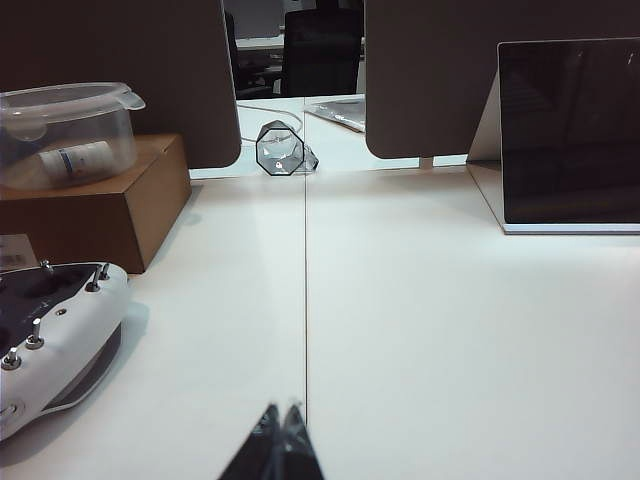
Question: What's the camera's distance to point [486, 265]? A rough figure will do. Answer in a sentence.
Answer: The estimated depth of point [486, 265] from the camera is 47 centimetres.

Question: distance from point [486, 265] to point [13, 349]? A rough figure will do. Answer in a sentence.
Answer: The direct distance between point [486, 265] and point [13, 349] works out to 41 centimetres.

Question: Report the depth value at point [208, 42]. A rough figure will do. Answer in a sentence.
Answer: Seen from the camera, point [208, 42] lies at a depth of 63 centimetres.

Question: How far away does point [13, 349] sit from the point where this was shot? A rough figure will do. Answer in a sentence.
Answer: The camera sees point [13, 349] at a depth of 28 centimetres.

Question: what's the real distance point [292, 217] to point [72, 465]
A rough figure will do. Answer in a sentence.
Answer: Point [292, 217] and point [72, 465] are 38 centimetres apart.

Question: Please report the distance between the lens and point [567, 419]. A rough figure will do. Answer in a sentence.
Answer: From the lens, point [567, 419] is about 30 centimetres away.

